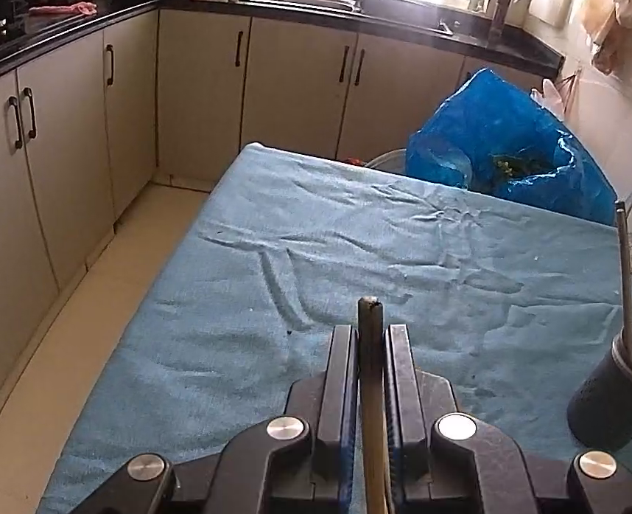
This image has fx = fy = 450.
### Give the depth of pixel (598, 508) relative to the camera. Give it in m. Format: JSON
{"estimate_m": 0.049}

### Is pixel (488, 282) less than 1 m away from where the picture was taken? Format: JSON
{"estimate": true}

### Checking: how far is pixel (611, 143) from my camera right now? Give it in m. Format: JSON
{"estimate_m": 0.959}

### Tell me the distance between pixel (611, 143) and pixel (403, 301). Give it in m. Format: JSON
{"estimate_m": 0.902}

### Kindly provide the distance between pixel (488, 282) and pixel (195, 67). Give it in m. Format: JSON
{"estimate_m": 1.399}

